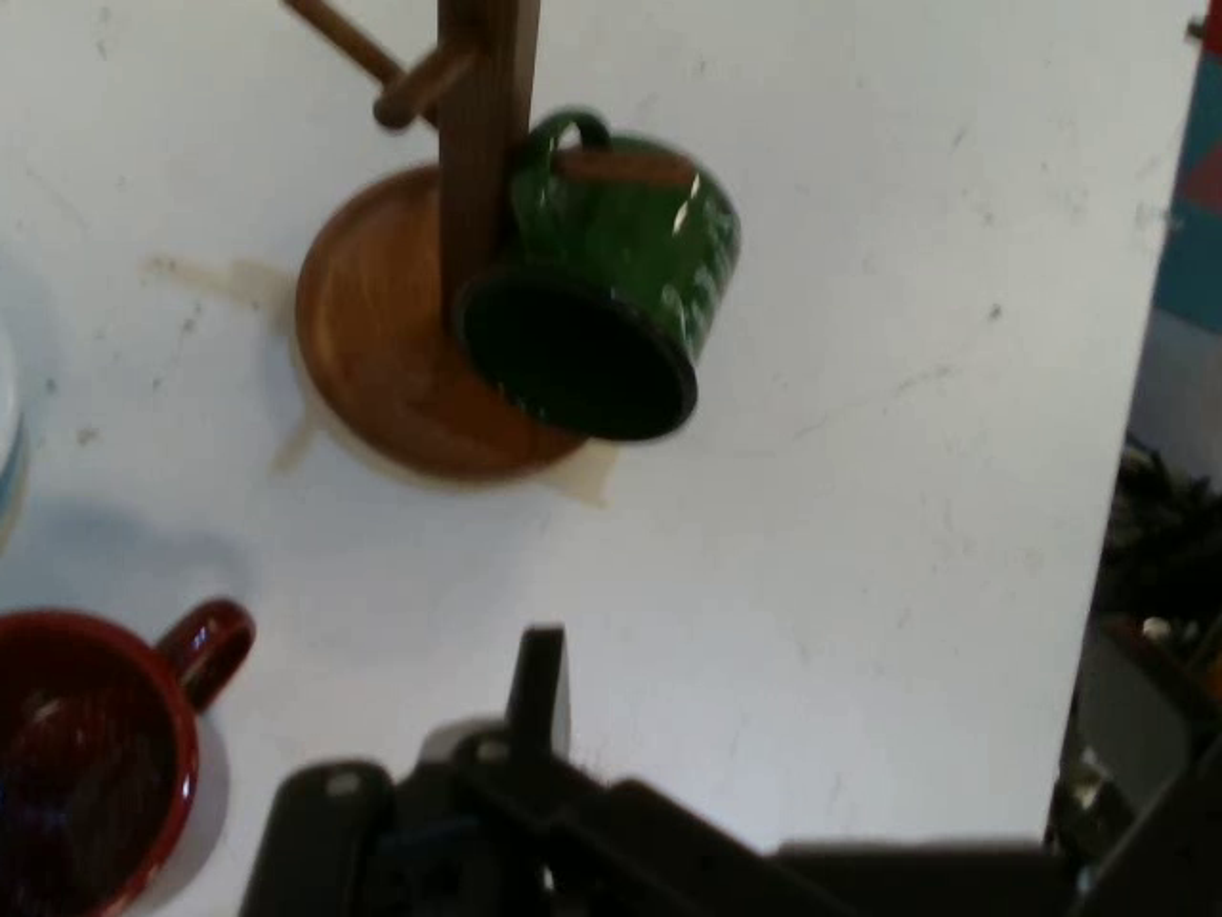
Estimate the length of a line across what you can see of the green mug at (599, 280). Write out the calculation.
Real span ≈ 7.2 cm
Endpoints: (514, 245), (709, 327)
Span in the image = √((709 − 514)² + (327 − 245)²) = 212 px
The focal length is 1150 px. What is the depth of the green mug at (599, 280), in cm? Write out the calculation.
Distance = focal length × real span ÷ span in the image = 1150 × 7.2 ÷ 212 = 39.1 cm
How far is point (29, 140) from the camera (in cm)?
51.7
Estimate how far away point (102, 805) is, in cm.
42.1
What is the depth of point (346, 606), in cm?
46.0
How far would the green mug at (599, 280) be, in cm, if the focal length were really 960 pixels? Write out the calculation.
Distance = focal length × real span ÷ span in the image = 960 × 7.2 ÷ 212 = 32.6 cm
